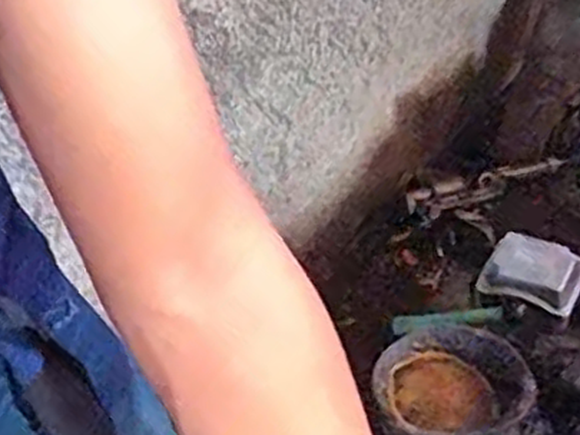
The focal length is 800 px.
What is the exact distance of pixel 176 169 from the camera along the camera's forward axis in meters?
0.292

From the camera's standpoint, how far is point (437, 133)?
1623 mm

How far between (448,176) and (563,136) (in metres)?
0.258

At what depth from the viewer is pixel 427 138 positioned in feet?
5.299

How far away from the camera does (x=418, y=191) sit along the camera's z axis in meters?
1.601

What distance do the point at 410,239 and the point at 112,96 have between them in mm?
1358

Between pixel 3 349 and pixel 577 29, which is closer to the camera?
pixel 3 349

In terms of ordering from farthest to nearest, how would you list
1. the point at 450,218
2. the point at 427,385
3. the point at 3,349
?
the point at 450,218 > the point at 427,385 > the point at 3,349

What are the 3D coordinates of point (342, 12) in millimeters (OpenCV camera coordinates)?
(83, -324, 1275)

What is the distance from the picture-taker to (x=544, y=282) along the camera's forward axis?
74.1 centimetres

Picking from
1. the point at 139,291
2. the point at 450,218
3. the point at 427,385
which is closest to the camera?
the point at 139,291

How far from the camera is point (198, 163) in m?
0.300

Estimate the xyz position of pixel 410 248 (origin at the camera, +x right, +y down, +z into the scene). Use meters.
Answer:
(0.236, 0.060, 1.590)

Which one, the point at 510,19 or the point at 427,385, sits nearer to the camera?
the point at 427,385

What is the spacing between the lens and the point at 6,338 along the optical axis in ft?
1.538

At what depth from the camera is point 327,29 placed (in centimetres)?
126.9

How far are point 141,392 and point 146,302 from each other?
372 mm

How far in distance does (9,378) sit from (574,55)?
1.422 meters

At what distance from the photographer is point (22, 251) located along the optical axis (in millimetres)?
517

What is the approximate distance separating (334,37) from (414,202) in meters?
0.440

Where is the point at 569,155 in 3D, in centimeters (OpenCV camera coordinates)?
(56.3, -12.6, 165.1)

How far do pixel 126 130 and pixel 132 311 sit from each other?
8.5cm

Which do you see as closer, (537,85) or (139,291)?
(139,291)
